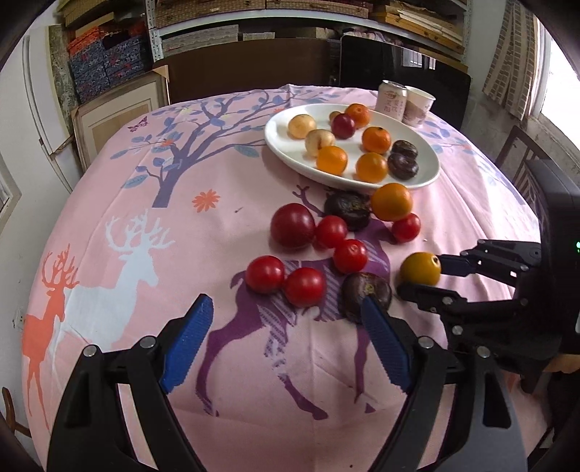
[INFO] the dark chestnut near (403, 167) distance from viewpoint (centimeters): 24.3
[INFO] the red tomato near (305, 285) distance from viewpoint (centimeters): 15.5
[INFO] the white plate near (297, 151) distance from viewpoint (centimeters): 28.9
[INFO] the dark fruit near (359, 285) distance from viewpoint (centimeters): 16.0
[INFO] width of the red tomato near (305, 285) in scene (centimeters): 3.1
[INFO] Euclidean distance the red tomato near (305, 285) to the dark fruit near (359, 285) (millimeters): 42
